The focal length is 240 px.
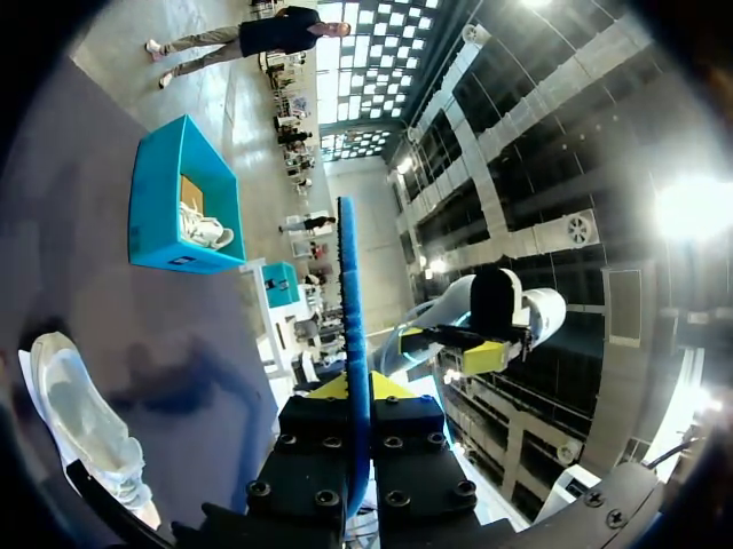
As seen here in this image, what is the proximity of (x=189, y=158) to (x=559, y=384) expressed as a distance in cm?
707.3

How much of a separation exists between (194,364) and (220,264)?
0.882 ft

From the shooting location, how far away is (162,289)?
15.57 inches

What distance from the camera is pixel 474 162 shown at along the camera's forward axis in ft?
19.23

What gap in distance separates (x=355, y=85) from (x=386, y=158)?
3.43m

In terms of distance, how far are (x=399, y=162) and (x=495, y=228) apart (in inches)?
203.10

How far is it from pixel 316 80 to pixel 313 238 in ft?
18.39

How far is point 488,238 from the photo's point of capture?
246.99 inches

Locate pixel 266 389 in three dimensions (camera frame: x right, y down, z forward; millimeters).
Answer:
(-422, 472, 908)

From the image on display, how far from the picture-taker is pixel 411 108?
8.07 metres

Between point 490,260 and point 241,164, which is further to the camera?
point 490,260

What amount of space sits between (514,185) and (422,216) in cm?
402.2

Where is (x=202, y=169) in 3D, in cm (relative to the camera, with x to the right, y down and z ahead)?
(-47.0, -32.0, 53.2)

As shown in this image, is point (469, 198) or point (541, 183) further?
point (469, 198)

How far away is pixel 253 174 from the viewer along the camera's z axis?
4203 mm

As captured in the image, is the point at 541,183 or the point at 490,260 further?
the point at 490,260

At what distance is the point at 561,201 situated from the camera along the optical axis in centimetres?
391.5

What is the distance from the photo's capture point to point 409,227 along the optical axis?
897.8 cm

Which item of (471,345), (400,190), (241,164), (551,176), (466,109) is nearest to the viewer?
(471,345)

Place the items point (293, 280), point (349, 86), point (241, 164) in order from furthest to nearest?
point (349, 86) > point (241, 164) > point (293, 280)

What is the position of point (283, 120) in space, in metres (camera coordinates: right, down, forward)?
(-2.824, -5.579, 6.785)

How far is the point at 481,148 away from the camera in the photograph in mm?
5494

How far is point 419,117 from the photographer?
25.372ft
